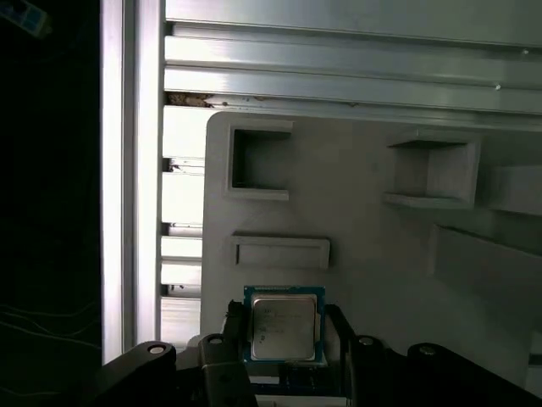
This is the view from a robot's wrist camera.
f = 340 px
[request] To grasp the small square cpu @ (284, 326), what opening width is needed?
[reply] I'd estimate 3.3 centimeters.
[request] For this image, determine the depth of the small square cpu @ (284, 326).
[reply] Its depth is about 15.4 centimeters.
